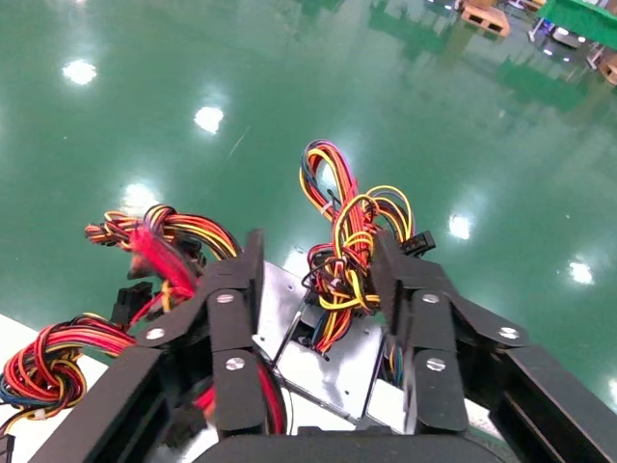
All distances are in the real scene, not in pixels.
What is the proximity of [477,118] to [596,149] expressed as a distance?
3.436ft

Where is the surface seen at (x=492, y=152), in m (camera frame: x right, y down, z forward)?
(1.129, -0.484, 2.631)

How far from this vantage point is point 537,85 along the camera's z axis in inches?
148.23

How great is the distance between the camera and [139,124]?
6.100ft

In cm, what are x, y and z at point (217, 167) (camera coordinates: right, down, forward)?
(-39.8, -27.9, 182.2)

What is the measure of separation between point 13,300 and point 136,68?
1365mm

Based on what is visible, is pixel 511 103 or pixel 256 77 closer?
pixel 256 77

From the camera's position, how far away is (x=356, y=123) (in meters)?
2.36

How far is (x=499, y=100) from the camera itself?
322.5 cm

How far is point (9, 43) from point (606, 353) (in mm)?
3064

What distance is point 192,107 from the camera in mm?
2042

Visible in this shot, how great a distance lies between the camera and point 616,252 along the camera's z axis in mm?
2322

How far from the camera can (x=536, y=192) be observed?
2.48 m

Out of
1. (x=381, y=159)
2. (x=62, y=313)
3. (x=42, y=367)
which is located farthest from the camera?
(x=381, y=159)

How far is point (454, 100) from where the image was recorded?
9.673 feet

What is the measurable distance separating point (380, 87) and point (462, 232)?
1.19m

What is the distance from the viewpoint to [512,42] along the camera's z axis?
437.0 centimetres

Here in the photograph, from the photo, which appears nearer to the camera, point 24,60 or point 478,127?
point 24,60

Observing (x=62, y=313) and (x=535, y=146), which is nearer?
(x=62, y=313)

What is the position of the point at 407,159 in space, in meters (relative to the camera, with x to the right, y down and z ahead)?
(0.530, -0.387, 2.293)

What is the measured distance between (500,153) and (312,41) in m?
1.43

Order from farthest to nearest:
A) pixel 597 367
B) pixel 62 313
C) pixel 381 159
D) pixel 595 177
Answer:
pixel 595 177, pixel 381 159, pixel 597 367, pixel 62 313

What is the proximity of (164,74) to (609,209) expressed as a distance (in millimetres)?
2717
